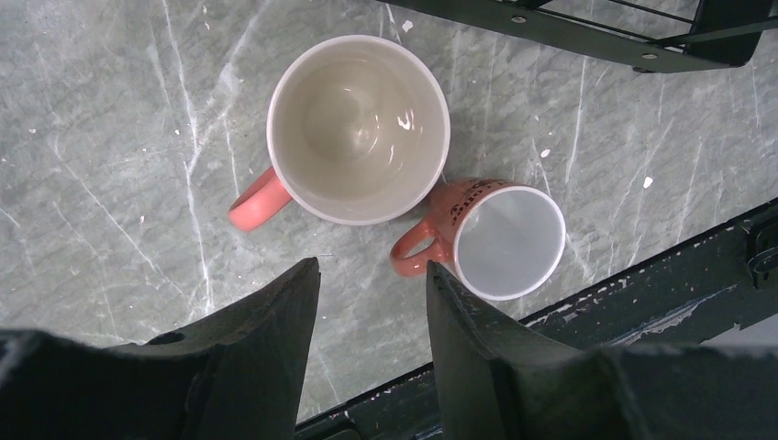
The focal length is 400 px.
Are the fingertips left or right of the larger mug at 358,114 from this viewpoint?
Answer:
right
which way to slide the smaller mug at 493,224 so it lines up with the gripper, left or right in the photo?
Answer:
left
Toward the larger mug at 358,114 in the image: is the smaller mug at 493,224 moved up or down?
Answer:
up
